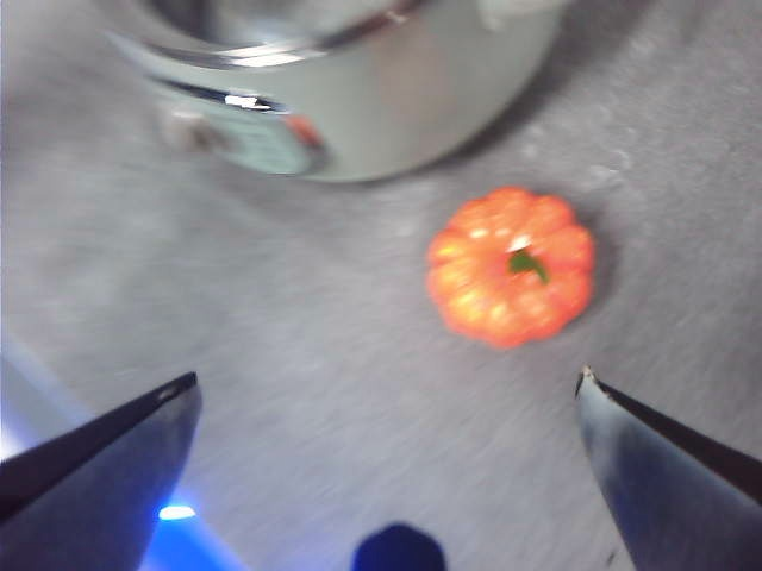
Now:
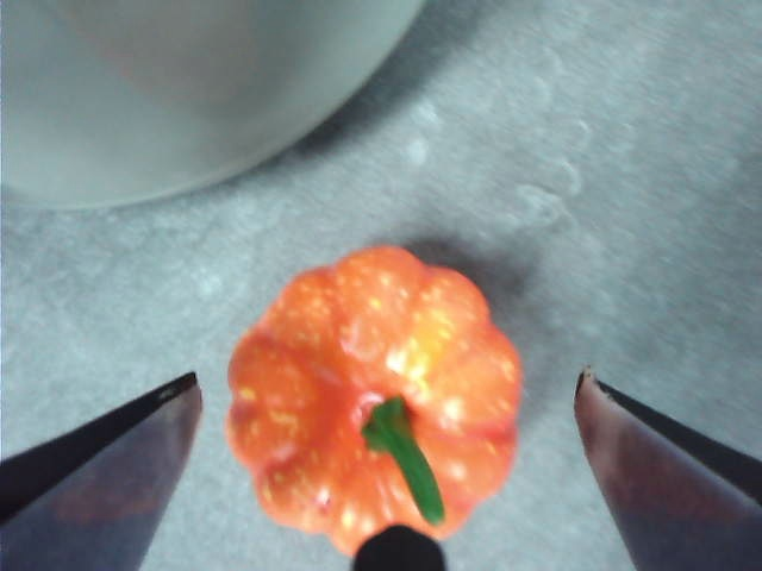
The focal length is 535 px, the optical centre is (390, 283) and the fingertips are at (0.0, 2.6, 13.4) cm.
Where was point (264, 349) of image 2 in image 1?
[451, 232]
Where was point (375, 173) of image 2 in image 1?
[503, 164]
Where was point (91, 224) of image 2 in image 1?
[336, 200]
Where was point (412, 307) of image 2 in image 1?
[529, 208]
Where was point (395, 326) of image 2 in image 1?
[520, 217]
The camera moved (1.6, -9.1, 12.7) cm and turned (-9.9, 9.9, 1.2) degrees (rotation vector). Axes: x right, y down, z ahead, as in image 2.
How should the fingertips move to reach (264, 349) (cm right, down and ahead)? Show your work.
Same point in image 1: (451, 232)
Lens distortion: small
Without the rotation = (451, 232) rotated by (9.9, -9.9, -1.2) degrees = (356, 136)
Disparity in y = 136 - 349 = -213 px
Pixels from centre = 136 - 283 = -147 px
Depth = (focal length · move down - pixels from centre · move ahead) / disparity = (535 · (-9.1) - (-147) · 12.7) / (-213) = (-4868.5 - (-1866.9)) / (-213) = -3001.6 / (-213) = 14.1 cm
Right of the camera = (x - centre x) · depth / focal length = (264 - 390) · 14.1 / 535 = -3.3 cm
Down from the camera = (y - centre y) · depth / focal length = (349 - 283) · 14.1 / 535 = 1.7 cm
Offset = (right, down, depth) - fingertips = (-3.3, 1.7, 14.1) - (0.0, 2.6, 13.4) = (-3.3, -0.9, 0.7) cm
If I closed now, would that point be between the fingertips? maybe
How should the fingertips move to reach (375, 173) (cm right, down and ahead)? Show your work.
Same point in image 1: (503, 164)
Lens distortion: small
Without the rotation = (503, 164) rotated by (9.9, -9.9, -1.2) degrees = (409, 64)
Disparity in y = 64 - 173 = -109 px
Pixels from centre = 64 - 283 = -219 px
Depth = (focal length · move down - pixels from centre · move ahead) / disparity = (535 · (-9.1) - (-219) · 12.7) / (-109) = (-4868.5 - (-2781.3)) / (-109) = -2087.2 / (-109) = 19.1 cm
Right of the camera = (x - centre x) · depth / focal length = (375 - 390) · 19.1 / 535 = -0.5 cm
Down from the camera = (y - centre y) · depth / focal length = (173 - 283) · 19.1 / 535 = -3.9 cm
Offset = (right, down, depth) - fingertips = (-0.5, -3.9, 19.1) - (0.0, 2.6, 13.4) = (-0.5, -6.5, 5.7) cm
If I closed now, would that point be between the fingertips? no
